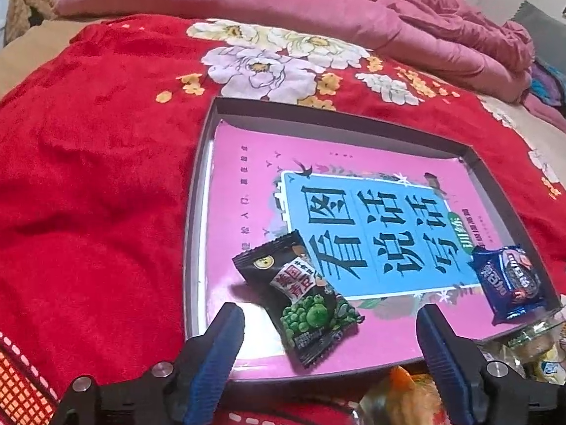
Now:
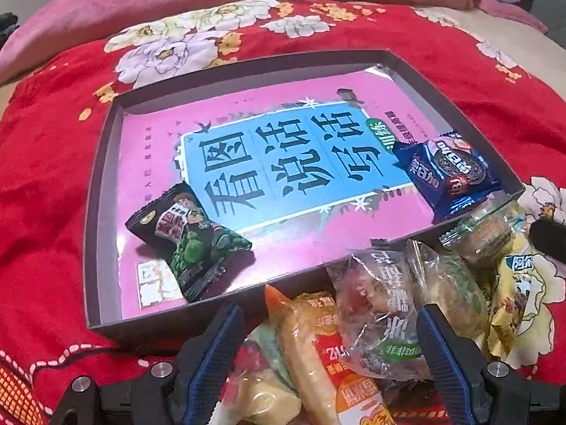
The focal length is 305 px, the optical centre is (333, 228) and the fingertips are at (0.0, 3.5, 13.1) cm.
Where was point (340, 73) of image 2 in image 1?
[427, 156]
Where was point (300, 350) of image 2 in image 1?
out of view
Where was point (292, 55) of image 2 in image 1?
[391, 125]
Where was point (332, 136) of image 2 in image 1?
[423, 222]
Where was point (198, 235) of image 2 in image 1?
[324, 300]
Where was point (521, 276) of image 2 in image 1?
[549, 379]
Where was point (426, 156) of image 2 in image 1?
[499, 266]
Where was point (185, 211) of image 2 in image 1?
[312, 271]
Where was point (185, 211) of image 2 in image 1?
[312, 270]
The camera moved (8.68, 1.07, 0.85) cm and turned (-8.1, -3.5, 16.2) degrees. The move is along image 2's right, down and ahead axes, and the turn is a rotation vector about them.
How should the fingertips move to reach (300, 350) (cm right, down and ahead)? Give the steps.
In image 1: out of view, so can't triangulate
Estimated depth: about 11.8 cm
Right of the camera: about -1.4 cm
Down from the camera: about 5.0 cm
From the fingertips = (right, down, depth) - fingertips = (-1.4, 5.0, 11.8) - (0.0, 3.5, 13.1) = (-1.4, 1.5, -1.3) cm
Between the fingers? maybe
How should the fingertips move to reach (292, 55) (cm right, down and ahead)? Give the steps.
In image 1: (391, 125)
Lens distortion: too large to triangulate
Estimated depth: about 27.5 cm
Right of the camera: about -4.3 cm
Down from the camera: about -17.8 cm
From the fingertips = (right, down, depth) - fingertips = (-4.3, -17.8, 27.5) - (0.0, 3.5, 13.1) = (-4.3, -21.3, 14.4) cm
Between the fingers? no
